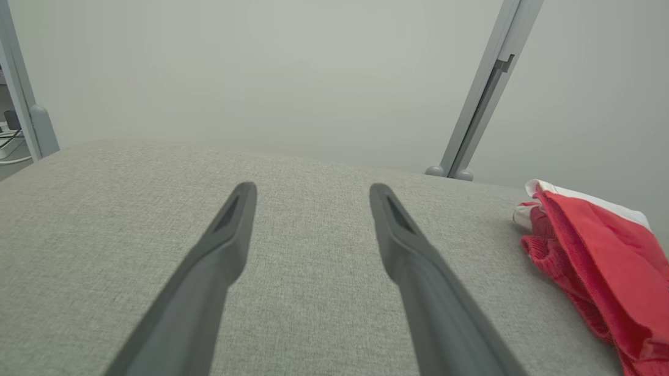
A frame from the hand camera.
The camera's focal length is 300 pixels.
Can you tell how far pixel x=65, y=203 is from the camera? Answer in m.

0.263 metres

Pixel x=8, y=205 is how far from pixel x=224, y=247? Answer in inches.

12.7 inches

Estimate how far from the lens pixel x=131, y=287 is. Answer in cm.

20.1 centimetres

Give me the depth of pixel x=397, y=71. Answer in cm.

61.0 centimetres

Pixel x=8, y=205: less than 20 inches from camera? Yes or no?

yes

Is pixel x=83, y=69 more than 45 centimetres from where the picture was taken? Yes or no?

yes

